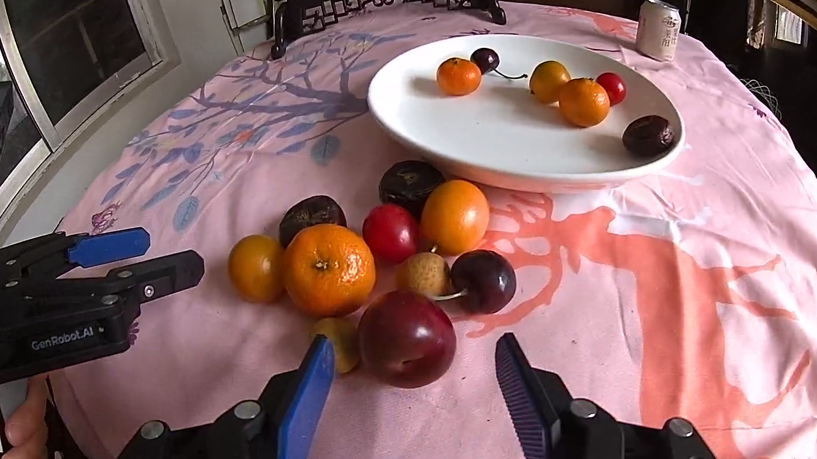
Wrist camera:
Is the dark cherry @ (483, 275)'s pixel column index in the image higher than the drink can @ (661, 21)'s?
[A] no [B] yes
[A]
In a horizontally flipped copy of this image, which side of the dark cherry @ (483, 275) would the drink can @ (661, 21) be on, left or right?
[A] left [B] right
[A]
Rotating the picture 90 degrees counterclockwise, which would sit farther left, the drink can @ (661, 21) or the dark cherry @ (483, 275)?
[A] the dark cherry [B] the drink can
[B]
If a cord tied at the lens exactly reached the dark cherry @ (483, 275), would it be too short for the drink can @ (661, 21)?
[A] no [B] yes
[B]
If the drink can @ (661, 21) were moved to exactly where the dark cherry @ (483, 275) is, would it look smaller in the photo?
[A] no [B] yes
[A]
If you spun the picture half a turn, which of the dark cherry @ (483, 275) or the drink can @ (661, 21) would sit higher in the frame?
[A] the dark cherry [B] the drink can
[A]
